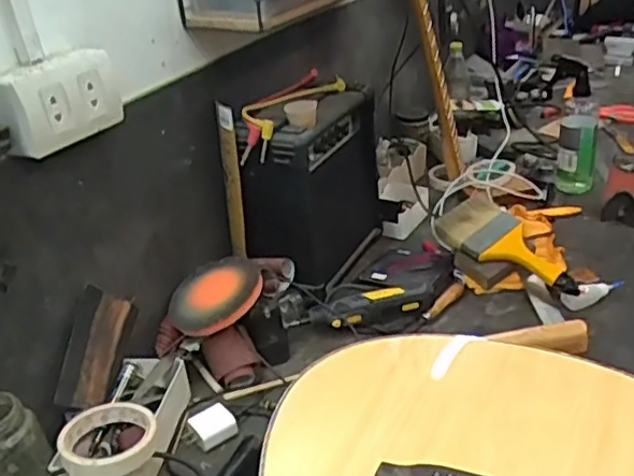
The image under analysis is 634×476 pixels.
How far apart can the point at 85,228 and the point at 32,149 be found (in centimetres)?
14.3

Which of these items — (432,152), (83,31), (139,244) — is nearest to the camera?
(83,31)

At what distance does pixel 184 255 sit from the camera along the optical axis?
3.014 feet

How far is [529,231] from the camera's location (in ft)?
3.37

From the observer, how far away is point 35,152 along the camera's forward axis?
67.0 cm

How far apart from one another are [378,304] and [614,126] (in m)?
0.86

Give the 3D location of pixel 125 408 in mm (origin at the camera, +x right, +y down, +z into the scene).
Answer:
(-204, 183, 726)

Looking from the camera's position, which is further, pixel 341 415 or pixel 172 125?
pixel 172 125

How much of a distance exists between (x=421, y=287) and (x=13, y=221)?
0.50m

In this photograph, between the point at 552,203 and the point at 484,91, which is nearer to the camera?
the point at 552,203

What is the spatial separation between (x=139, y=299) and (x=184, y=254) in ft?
0.32

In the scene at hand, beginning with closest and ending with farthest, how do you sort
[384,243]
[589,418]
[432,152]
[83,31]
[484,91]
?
[589,418]
[83,31]
[384,243]
[432,152]
[484,91]

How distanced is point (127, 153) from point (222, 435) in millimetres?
353

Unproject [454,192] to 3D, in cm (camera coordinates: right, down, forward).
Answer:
(24.1, -7.9, 117.6)

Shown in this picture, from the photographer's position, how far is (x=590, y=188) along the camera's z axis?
122.8 centimetres

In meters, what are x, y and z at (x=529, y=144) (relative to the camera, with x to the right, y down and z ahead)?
(0.439, -0.193, 1.379)

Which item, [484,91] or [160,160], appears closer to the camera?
[160,160]

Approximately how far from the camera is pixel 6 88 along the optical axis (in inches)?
25.18

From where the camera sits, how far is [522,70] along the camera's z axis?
1826 mm

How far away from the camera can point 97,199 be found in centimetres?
80.2

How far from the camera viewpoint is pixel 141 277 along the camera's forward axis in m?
0.86

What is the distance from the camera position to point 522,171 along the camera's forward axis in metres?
1.31

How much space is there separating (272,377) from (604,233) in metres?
0.61
